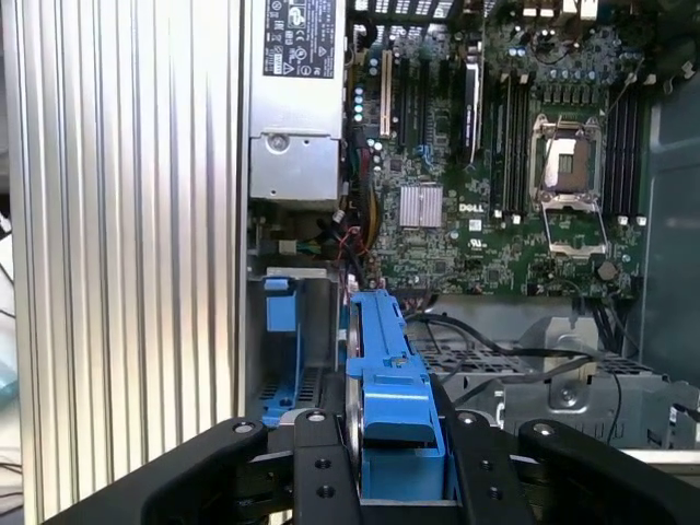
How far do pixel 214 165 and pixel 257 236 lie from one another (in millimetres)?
181

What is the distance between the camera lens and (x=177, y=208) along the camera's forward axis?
18.87 inches

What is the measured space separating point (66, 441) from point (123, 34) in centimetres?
46.1

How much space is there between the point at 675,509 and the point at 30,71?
2.017 ft

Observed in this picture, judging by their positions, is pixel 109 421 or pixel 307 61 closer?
pixel 307 61

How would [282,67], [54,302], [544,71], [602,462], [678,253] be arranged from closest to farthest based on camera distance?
[602,462], [282,67], [678,253], [544,71], [54,302]

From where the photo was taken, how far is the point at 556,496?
0.335ft

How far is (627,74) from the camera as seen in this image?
0.45 meters

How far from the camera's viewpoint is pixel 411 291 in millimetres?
463

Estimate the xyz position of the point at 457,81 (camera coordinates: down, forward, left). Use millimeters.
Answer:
(-196, 453, -112)

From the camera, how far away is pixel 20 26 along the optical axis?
0.46 metres

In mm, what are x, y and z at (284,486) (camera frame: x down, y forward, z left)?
(53, 104, 16)

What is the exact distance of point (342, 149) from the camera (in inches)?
13.28

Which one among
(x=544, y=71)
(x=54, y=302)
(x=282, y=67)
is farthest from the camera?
(x=54, y=302)

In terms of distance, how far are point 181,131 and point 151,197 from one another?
0.260ft

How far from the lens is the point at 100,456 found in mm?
494

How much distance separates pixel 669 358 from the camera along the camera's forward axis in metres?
0.43

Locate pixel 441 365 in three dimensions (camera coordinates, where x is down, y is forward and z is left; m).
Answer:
(0.094, 0.414, -0.087)

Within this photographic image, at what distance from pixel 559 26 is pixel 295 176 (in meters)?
0.35

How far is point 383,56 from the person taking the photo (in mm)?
439

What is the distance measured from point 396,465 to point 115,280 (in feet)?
1.54

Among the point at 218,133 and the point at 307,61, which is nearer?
the point at 307,61

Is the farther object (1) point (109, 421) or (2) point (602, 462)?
(1) point (109, 421)
